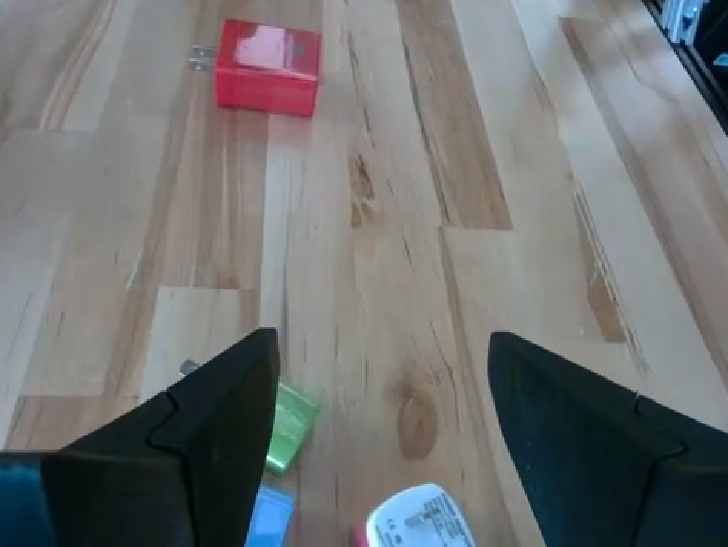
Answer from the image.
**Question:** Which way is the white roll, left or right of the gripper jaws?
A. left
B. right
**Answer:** B

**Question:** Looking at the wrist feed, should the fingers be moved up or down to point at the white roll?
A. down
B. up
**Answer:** A

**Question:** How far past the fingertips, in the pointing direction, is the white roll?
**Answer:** 21 mm

